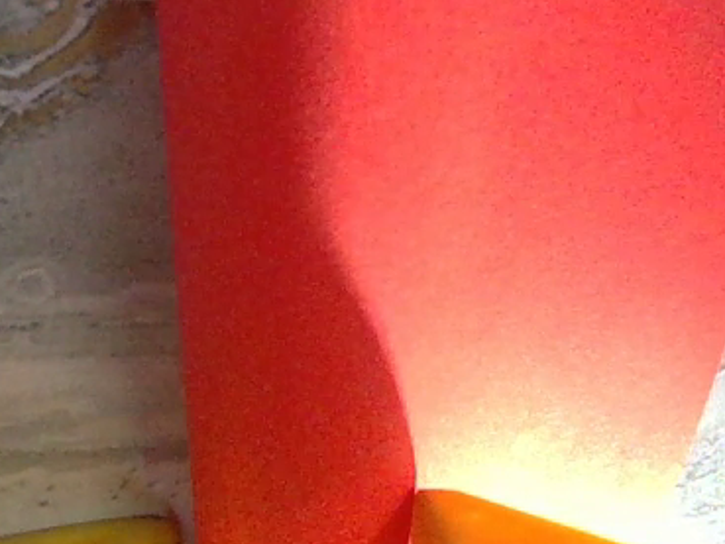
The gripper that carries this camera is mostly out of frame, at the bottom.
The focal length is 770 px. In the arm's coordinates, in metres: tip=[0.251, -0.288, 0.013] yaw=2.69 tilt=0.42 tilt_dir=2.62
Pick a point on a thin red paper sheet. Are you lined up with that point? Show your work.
Thin red paper sheet: pixel (500, 26)
Where the gripper would land: (274, 534)
Offset right in the picture ~ 0.025 m
Offset up in the picture ~ 0.058 m
Picture right, in the arm's axes = (cos(yaw), sin(yaw)) = (cos(2.69), sin(2.69)) = (-0.900, 0.436)
Picture up, in the arm's axes = (-sin(yaw), cos(yaw)) = (-0.436, -0.900)
Move = offset right * picture right + offset up * picture up = 0.025 * (-0.900, 0.436) + 0.058 * (-0.436, -0.900) = (-0.048, -0.041) m
New position = tip + move = (0.251, -0.288) + (-0.048, -0.041) = (0.203, -0.329) m
Length of the move = sqrt((-0.048)**2 + (-0.041)**2) = 0.063 m
Lined up (within 0.02 m)? 0.063 >= 0.02, so no
